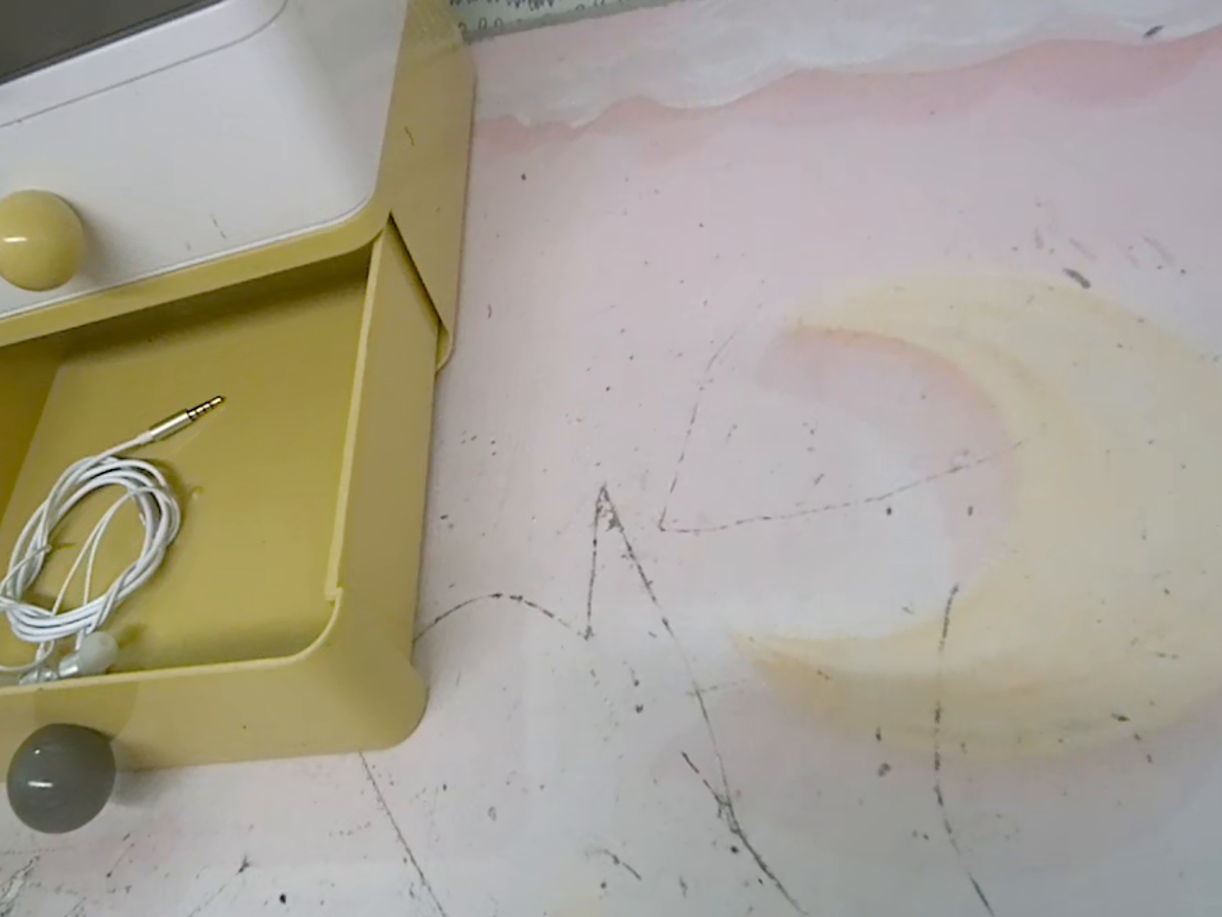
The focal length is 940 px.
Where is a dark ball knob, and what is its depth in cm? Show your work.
Location: (64, 762)
Edges: (11, 766), (111, 791)
Size in the image = sqrt((111 - 11)^2 + (791 - 766)^2) = 103 px
Actual size: about 2.8 cm
Distance from the camera = focal length * actual size / size in the image = 940 * 2.8 / 103 = 25.6 cm
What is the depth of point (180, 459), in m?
0.370
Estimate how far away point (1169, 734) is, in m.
0.209
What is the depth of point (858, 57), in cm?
37.8
